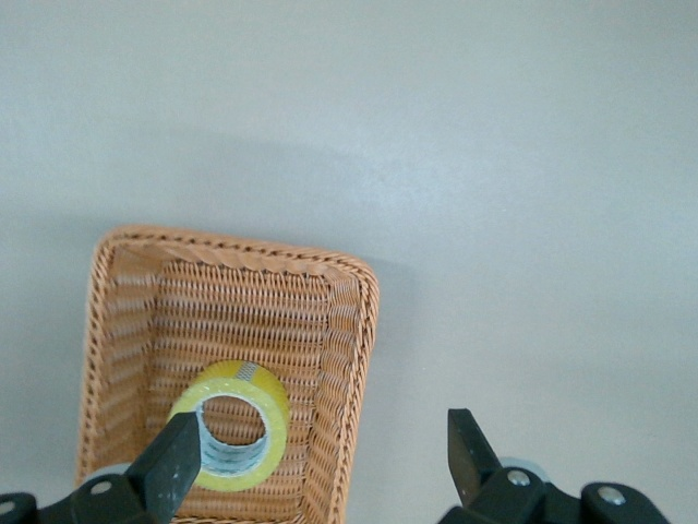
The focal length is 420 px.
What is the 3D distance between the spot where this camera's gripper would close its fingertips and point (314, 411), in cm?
28.1

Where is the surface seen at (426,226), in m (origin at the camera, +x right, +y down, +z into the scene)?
(0.075, -0.037, 0.421)

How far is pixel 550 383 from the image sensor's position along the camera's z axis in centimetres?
45.5

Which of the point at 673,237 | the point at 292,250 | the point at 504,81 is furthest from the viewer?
the point at 673,237

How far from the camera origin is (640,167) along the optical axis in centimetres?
43.0

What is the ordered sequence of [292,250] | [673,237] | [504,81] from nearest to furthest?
[292,250], [504,81], [673,237]

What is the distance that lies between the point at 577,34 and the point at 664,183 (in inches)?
6.99

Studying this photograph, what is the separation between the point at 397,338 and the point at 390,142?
0.644 feet

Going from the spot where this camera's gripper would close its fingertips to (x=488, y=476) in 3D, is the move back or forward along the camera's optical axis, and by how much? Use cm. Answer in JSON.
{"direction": "back", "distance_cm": 5.3}

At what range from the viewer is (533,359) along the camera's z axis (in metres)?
0.45

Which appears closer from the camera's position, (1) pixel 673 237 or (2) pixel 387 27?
(2) pixel 387 27

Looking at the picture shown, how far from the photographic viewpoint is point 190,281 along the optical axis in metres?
0.40

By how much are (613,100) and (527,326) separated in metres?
0.24

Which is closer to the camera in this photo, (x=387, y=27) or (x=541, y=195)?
(x=387, y=27)

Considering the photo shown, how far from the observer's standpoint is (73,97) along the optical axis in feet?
1.25

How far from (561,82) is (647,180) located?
13.7cm

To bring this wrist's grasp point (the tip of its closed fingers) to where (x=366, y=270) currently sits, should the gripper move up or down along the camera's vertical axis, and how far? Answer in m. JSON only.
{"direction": "up", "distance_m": 0.054}

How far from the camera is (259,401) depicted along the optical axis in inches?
14.93

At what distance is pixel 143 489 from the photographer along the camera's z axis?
0.11 meters

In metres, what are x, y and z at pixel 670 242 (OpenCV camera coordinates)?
(0.338, -0.022, 0.444)

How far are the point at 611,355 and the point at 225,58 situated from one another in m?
0.50

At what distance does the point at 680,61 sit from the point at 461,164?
9.53 inches

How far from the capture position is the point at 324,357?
1.371 ft

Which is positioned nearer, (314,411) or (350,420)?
(350,420)

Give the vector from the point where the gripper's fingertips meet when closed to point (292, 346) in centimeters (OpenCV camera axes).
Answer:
(-4.8, 2.3, 25.7)

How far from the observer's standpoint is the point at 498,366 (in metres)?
0.45

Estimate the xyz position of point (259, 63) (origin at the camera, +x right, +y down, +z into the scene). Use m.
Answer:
(-0.086, -0.185, 0.388)
